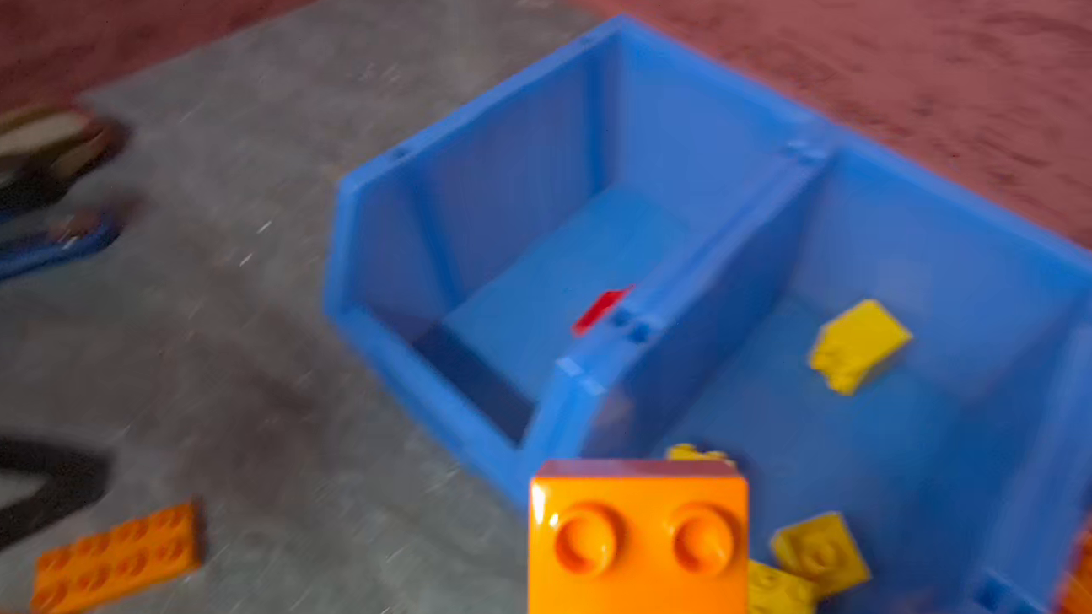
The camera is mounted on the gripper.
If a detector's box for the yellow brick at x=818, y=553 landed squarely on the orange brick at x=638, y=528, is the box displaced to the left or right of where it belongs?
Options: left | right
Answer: left
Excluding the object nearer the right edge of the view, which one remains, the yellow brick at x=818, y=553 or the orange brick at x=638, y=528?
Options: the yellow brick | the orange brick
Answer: the orange brick
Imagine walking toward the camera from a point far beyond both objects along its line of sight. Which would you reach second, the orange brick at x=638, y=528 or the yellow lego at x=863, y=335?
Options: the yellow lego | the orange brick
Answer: the orange brick
